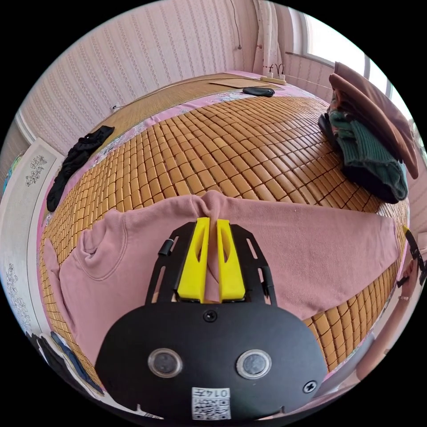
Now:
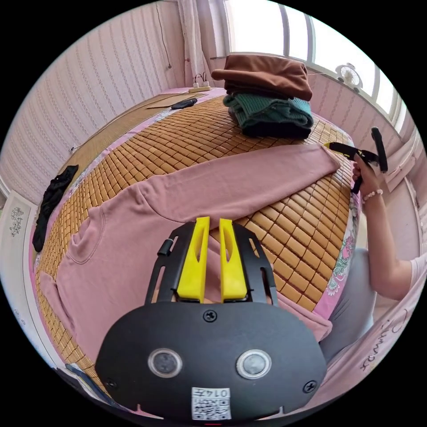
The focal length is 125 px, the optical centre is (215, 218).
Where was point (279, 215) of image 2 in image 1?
[347, 309]
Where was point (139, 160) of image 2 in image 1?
[197, 153]
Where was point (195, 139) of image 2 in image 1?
[284, 152]
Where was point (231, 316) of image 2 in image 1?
on the gripper
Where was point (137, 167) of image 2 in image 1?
[193, 163]
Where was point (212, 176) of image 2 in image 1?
[309, 237]
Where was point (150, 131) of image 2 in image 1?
[215, 112]
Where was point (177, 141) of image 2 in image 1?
[259, 144]
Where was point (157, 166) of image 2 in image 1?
[226, 175]
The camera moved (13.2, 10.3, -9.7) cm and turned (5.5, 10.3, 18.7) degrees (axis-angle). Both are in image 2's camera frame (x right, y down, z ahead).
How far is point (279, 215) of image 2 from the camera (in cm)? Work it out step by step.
In image 1: (347, 309)
Lens distortion: too large to triangulate
Estimated depth: about 23.7 cm
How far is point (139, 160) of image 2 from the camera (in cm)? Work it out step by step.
In image 1: (197, 153)
Lens distortion: too large to triangulate
Estimated depth: about 35.8 cm
